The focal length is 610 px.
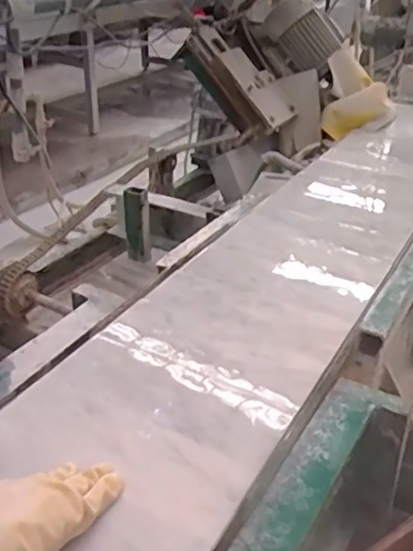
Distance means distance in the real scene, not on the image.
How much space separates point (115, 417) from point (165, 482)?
4.32 inches

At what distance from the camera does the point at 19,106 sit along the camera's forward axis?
227.5 centimetres

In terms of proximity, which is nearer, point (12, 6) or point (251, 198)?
point (251, 198)

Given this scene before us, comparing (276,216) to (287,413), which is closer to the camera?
(287,413)

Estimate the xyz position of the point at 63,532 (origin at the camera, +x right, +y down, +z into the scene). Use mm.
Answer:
(-125, 224, 544)

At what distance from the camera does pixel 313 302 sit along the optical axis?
0.927 metres

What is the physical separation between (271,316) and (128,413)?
28.0cm

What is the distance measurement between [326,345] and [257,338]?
0.312 ft

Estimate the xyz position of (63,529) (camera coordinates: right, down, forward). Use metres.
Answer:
(-0.126, 0.222, 0.545)

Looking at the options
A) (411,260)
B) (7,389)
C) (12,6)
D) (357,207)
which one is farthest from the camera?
(12,6)

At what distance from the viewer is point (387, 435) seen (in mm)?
787

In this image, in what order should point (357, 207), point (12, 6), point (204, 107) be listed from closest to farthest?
1. point (357, 207)
2. point (12, 6)
3. point (204, 107)

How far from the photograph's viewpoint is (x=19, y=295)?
1745 millimetres

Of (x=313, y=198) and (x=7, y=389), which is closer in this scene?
(x=7, y=389)

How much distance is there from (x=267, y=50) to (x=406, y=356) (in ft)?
3.068

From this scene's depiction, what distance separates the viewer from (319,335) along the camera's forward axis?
847 mm

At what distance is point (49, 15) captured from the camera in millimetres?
2213

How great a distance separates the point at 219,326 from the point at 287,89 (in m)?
1.000

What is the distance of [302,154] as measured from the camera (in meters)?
1.547

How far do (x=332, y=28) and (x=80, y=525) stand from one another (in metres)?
1.509

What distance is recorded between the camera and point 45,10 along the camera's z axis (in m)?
2.156

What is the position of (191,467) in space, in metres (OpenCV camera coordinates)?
(-0.016, 0.205, 0.662)

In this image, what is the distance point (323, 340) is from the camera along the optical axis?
837mm
